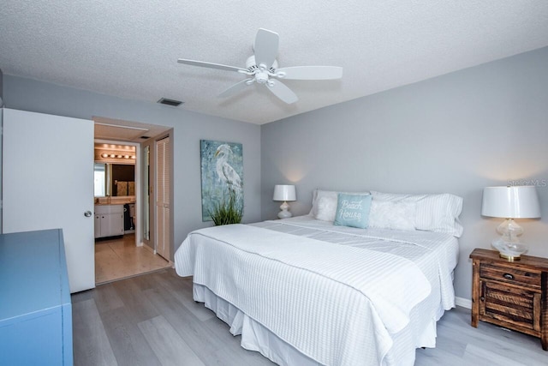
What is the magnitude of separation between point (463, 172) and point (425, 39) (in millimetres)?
1448

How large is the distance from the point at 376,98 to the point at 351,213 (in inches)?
63.9

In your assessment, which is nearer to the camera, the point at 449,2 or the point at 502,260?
the point at 449,2

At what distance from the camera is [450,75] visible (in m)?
2.68

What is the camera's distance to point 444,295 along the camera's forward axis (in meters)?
2.01

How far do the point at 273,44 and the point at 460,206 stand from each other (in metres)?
2.46

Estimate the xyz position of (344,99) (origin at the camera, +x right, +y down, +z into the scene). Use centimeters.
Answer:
(103, -121, 359)

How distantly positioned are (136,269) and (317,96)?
369 cm

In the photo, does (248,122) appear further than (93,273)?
Yes

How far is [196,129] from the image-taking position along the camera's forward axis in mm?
4125

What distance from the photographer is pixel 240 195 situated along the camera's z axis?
15.4 feet

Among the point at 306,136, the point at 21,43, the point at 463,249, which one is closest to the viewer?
the point at 21,43

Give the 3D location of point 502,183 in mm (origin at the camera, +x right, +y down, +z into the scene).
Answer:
(2223, 8, 2398)

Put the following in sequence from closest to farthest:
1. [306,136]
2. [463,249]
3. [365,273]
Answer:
[365,273]
[463,249]
[306,136]

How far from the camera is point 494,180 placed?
2439 mm

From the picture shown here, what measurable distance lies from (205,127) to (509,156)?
397 centimetres

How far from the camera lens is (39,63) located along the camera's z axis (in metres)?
2.40

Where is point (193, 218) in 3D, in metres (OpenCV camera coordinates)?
(-1.33, 0.58, 4.08)

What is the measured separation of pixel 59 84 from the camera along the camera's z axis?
9.68 ft

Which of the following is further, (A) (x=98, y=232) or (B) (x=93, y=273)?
(A) (x=98, y=232)

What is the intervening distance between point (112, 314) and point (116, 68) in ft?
8.15

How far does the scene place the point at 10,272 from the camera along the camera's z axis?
1.17 metres

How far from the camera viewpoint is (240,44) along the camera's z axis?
2.10 m
